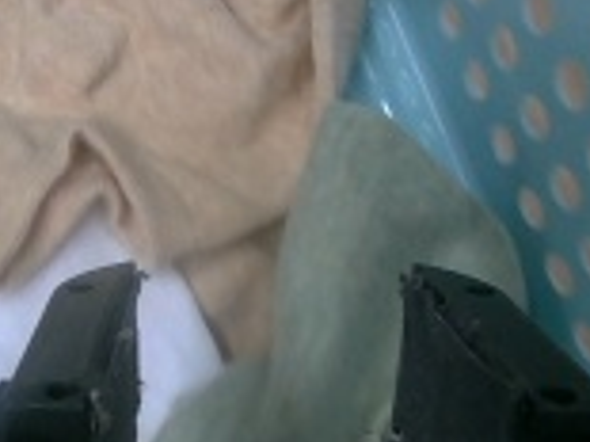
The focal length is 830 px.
Locate the grey-green sock and estimate the distance from the camera (inches). If something is missing from the image, reply "null". -> (x=333, y=356), 6 inches
If I'm looking through this camera, how far away is the spot at (x=173, y=401)? No need to be exact. -> about 7 inches
How far back from the lens is the tan sock at (x=89, y=85)? No need to be exact. If something is missing from the image, reply "null". -> about 7 inches
